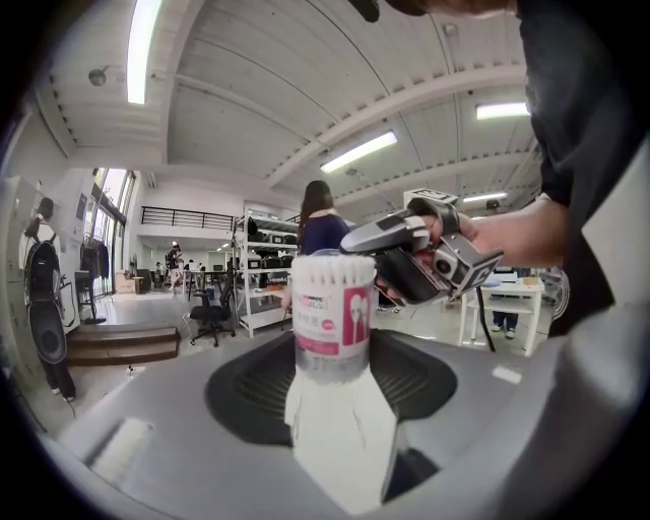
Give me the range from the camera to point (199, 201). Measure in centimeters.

559.0 centimeters

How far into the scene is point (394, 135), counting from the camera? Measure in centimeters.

140.4 centimeters

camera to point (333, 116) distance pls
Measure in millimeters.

1491 millimeters

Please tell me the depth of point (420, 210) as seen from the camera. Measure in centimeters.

16.8 centimeters

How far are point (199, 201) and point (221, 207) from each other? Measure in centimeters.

113.3 centimeters

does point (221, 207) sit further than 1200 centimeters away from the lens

no

